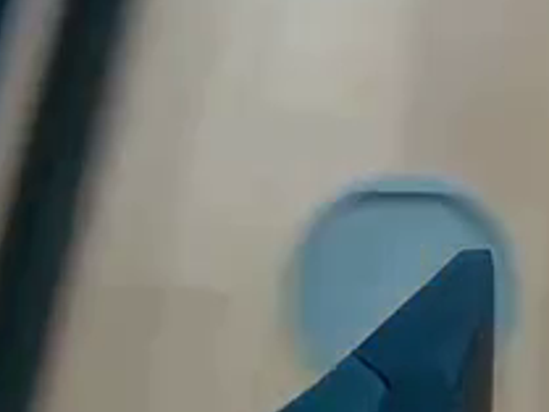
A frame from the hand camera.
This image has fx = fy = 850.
the surface at (376, 408) or the surface at (274, 397) nearer to camera
Reply in plain English. The surface at (376, 408), by the look of it.
Along the viewing direction, how far away is the surface at (271, 345)? Reply in plain English. 29.6 centimetres or so.
What distance separates the surface at (274, 397) from the surface at (22, 410)? Reply in plain English. About 7.7 centimetres.
What's the distance to the surface at (143, 253) from the camera position? Reply in plain English. That's 30.6 centimetres.
